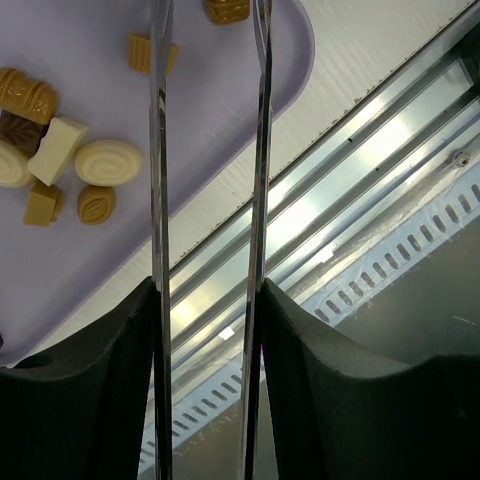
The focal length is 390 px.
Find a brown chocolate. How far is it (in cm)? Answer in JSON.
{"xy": [20, 132], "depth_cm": 20.3}
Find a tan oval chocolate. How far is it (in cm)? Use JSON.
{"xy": [96, 202], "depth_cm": 22.7}
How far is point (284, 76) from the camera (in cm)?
22.4
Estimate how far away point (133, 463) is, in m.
0.10
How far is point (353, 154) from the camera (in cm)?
25.4
